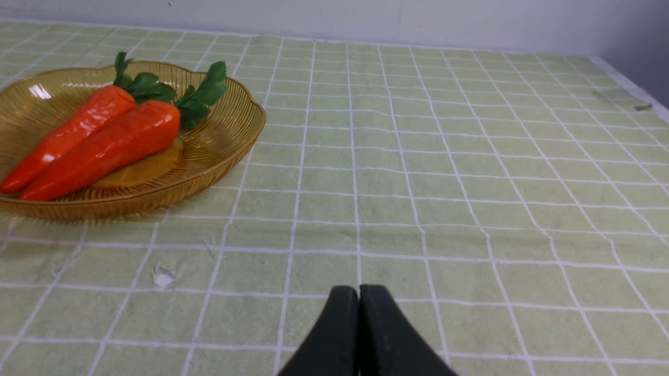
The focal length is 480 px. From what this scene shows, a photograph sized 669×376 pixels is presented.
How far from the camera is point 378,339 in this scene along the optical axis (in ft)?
0.29

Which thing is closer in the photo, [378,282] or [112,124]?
[378,282]

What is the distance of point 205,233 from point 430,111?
30.5cm

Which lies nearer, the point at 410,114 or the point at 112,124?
the point at 112,124

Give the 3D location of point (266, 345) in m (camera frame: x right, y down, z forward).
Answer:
(-0.039, 0.089, 0.270)

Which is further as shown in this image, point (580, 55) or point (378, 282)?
point (580, 55)

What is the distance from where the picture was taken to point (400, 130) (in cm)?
50.2

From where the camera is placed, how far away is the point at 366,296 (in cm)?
10.7

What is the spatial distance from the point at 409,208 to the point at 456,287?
0.293 ft

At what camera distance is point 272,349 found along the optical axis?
269 millimetres

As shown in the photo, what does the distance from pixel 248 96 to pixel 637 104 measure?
1.606 ft

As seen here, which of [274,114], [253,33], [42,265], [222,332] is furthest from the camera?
[253,33]

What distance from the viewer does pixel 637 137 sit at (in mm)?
521

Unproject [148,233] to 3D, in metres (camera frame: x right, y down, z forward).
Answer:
(-0.132, 0.033, 0.343)

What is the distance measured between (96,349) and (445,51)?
62.2 centimetres

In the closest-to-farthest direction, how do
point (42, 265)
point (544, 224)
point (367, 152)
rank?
point (42, 265) → point (544, 224) → point (367, 152)

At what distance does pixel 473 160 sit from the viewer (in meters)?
0.46

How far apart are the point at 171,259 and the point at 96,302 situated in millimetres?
52

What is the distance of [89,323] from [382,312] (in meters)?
0.24

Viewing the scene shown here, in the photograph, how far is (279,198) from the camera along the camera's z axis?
389 millimetres

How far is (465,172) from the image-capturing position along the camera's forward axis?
438 mm

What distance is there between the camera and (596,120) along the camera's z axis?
55.2 centimetres

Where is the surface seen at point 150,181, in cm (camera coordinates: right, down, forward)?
(-15.1, -0.5, 39.6)
